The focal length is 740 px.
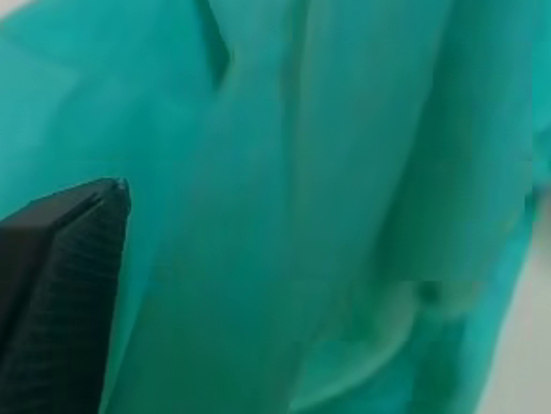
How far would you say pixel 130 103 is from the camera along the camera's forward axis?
0.15 meters

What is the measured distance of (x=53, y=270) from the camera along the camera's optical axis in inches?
2.96

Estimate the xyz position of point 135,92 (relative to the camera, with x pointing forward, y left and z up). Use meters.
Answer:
(0.154, 0.029, 0.024)

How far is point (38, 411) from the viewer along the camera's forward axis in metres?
0.07

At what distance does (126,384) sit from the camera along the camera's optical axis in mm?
94

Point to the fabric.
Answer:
[407,17]

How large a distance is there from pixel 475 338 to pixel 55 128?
0.09m

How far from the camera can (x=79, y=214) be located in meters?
0.09

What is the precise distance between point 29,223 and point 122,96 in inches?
3.04

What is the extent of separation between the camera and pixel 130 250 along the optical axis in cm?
12.3

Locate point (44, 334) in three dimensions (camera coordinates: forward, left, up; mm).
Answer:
(72, 22, -12)

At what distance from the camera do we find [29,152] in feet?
0.47

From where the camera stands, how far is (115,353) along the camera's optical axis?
4.20 inches

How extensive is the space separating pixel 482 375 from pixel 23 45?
0.391 ft
